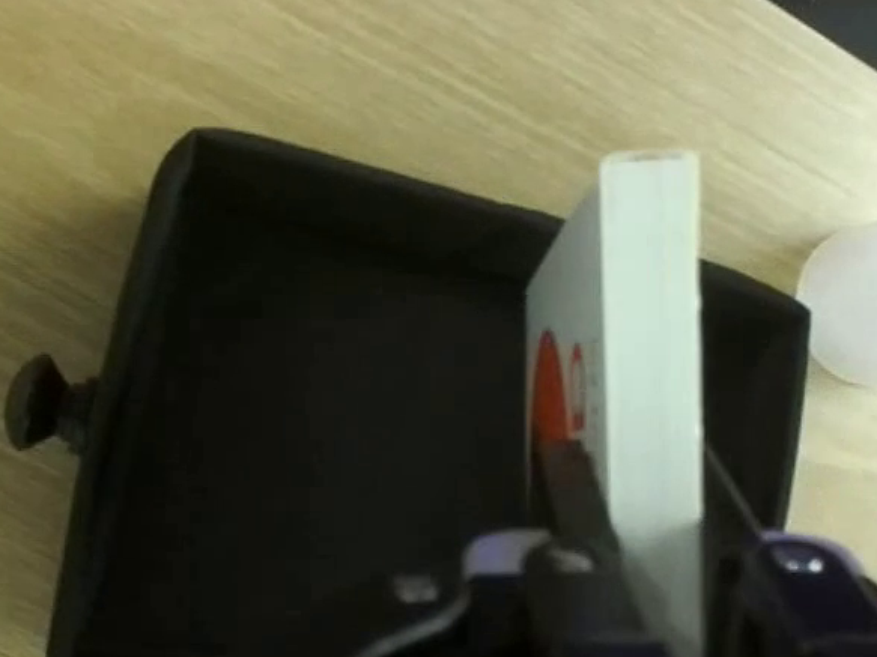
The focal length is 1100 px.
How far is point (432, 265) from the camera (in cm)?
31.2
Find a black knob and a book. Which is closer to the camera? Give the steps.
Black knob: pixel (45, 411), depth ≈ 26.5 cm
Book: pixel (614, 381), depth ≈ 14.5 cm
Compare the depths: 14.5 < 26.5
Closer to the camera: book
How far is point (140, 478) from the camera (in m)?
0.29
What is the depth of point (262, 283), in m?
0.30
